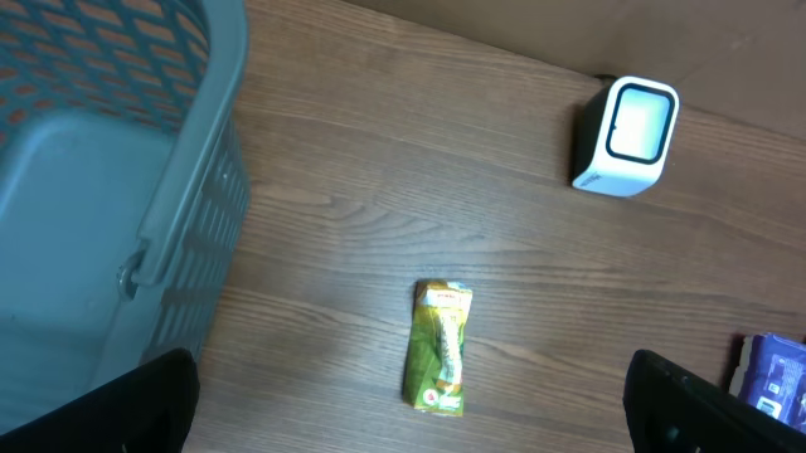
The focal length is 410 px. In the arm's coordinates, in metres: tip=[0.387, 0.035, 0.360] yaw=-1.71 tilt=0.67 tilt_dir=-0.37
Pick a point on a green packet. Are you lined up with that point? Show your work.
Green packet: pixel (432, 383)
Where the gripper would land if lowered vertically: (342, 321)
Gap right in the image ≈ 0.091 m
Gap up in the image ≈ -0.059 m
Image right, in the arm's axes = (cos(yaw), sin(yaw)) = (cos(-1.71), sin(-1.71)) = (-0.139, -0.990)
Image up, in the arm's axes = (-sin(yaw), cos(yaw)) = (0.990, -0.139)
Move = gap right × image right + gap up × image up = 0.091 × (-0.139, -0.990) + (-0.059) × (0.990, -0.139) = (-0.071, -0.082) m
Target = tip + move = (0.387, 0.035) + (-0.071, -0.082) = (0.316, -0.047) m
Length of the move = √((-0.071)² + (-0.082)²) = 0.108 m
Lined up (within 0.02 m)? 0.108 ≥ 0.02, so no
